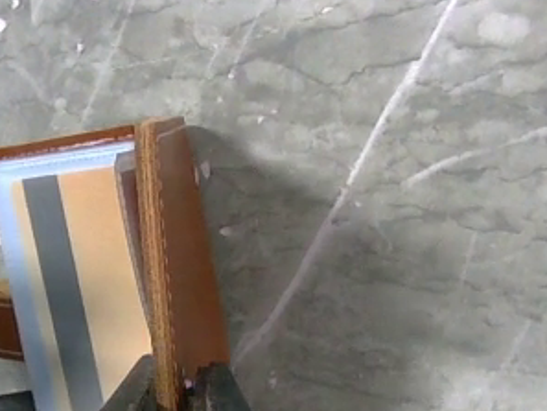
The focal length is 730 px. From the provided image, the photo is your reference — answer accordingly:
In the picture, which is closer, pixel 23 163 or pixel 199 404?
pixel 199 404

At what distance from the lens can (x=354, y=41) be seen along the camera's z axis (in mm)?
178

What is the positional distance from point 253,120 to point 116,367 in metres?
0.077

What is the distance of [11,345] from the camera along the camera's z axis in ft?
0.747

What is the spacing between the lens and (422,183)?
0.577 feet

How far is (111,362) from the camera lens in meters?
0.197

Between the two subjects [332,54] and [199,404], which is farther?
[332,54]

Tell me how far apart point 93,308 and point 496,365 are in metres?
0.106

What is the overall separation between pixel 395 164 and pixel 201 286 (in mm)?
55

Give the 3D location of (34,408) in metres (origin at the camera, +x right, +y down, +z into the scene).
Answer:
(-0.076, 0.064, 0.220)

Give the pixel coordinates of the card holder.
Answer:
[174,220]

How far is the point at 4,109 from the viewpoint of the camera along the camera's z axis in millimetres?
225

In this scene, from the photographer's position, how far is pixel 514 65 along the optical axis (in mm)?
165

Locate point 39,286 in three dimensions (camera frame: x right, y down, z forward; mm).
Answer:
(-67, 23, 202)

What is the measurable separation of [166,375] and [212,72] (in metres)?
0.093

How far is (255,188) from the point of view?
0.635 feet

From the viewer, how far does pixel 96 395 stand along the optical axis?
7.92 inches

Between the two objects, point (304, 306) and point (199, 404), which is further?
point (304, 306)
